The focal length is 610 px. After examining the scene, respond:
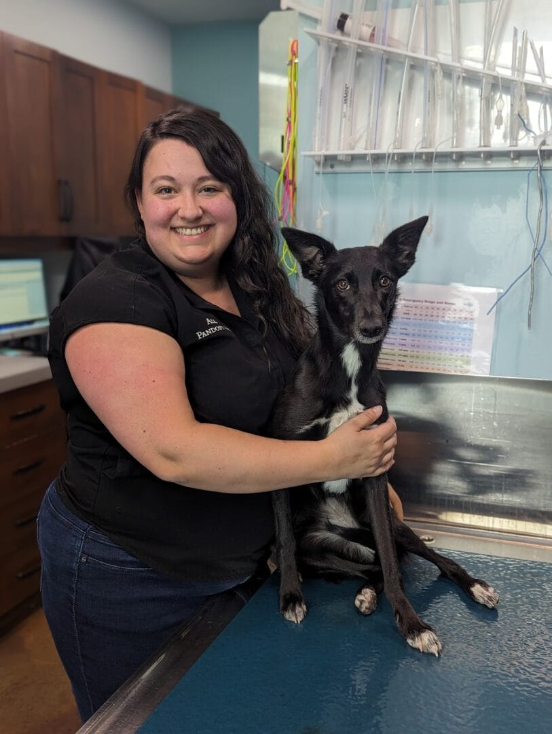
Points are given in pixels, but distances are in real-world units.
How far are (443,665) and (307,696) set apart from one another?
0.21 m

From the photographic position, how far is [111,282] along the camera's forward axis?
98 cm

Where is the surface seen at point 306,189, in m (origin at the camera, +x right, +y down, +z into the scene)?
(0.08, -0.47, 1.64)

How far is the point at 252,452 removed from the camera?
94 centimetres

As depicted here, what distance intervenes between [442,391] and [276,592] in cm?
64

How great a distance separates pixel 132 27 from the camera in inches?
181

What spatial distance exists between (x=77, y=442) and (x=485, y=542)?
887mm

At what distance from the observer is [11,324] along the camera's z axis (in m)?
3.19

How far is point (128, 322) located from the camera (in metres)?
0.94

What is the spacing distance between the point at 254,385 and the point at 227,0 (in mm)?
4220

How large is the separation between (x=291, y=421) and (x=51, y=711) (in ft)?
5.43

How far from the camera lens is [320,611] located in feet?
3.42

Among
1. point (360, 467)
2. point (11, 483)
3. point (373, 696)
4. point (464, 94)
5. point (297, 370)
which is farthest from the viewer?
point (11, 483)

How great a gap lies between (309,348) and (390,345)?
41 cm

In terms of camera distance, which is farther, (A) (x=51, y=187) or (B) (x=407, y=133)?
(A) (x=51, y=187)

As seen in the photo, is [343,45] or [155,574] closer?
[155,574]

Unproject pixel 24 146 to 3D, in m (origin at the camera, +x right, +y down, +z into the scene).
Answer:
(-1.25, -1.10, 3.06)

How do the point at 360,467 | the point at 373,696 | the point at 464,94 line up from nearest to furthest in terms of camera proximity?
the point at 373,696 → the point at 360,467 → the point at 464,94

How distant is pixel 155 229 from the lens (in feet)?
3.56

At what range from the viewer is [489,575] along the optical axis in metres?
1.17

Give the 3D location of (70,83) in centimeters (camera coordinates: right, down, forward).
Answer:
(-113, -156, 338)

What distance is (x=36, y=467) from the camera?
8.87ft

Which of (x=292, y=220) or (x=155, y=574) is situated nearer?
(x=155, y=574)
